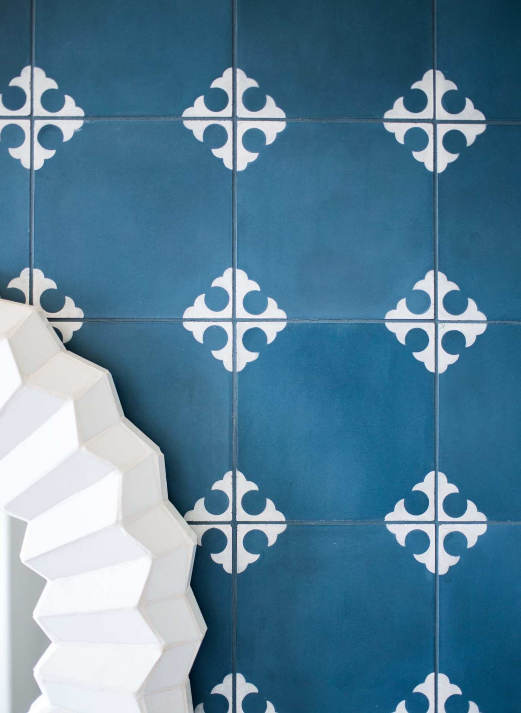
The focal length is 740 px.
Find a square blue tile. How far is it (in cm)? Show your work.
Location: (132, 218)
Endpoints: (39, 138), (223, 292)
Apparent size = sqrt((223 - 39)^2 + (292 - 138)^2) = 240 px
Physical size ≈ 24.0 cm
Distance = focal length * physical size / apparent size = 740 * 24.0 / 240 = 74.0 cm
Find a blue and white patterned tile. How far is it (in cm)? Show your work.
Location: (336, 220)
Endpoints: (299, 124), (371, 316)
Apparent size = sqrt((371 - 299)^2 + (316 - 124)^2) = 205 px
Physical size ≈ 20.7 cm
Distance = focal length * physical size / apparent size = 740 * 20.7 / 205 = 74.7 cm
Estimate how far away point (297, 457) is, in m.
0.74
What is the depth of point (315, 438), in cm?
74.3
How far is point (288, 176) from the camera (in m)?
0.75
